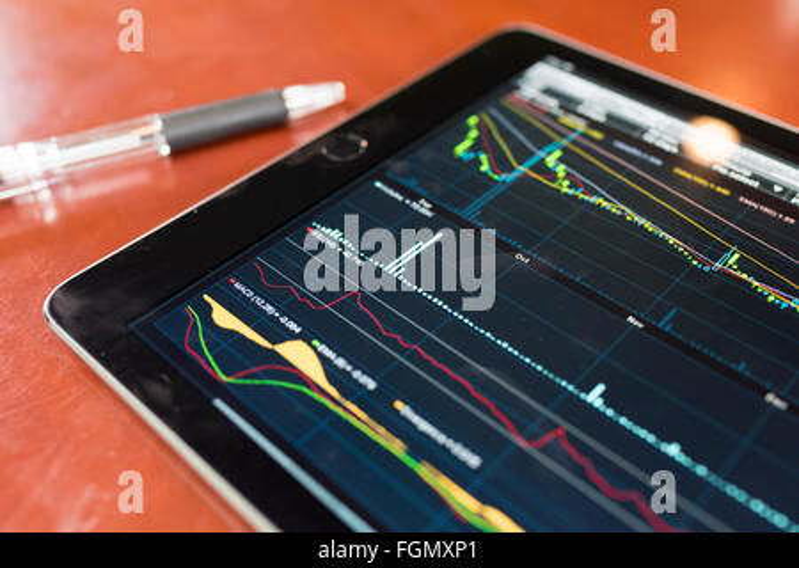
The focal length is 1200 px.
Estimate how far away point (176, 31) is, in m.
0.345
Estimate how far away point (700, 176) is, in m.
0.280
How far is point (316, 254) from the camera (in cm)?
26.5
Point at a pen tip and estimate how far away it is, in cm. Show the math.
Position in the image: (313, 98)
Opposite edges: (286, 103), (345, 89)
Size in pixels = √((345 - 286)² + (103 - 89)²) = 61 px
Real size ≈ 1.6 cm
Distance from the camera = focal length × real size / size in pixels = 1200 × 1.6 / 61 = 31.5 cm
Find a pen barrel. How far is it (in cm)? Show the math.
Position in the image: (222, 119)
Opposite edges: (164, 134), (284, 103)
Size in pixels = √((284 - 164)² + (134 - 103)²) = 124 px
Real size ≈ 3.2 cm
Distance from the camera = focal length × real size / size in pixels = 1200 × 3.2 / 124 = 31.0 cm
